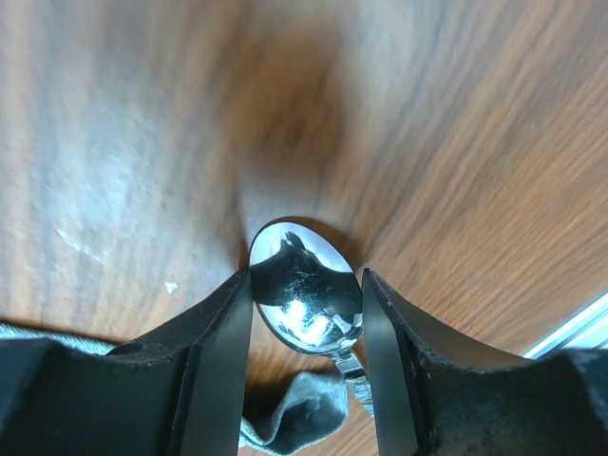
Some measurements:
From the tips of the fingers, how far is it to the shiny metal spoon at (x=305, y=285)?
~0.2 inches.
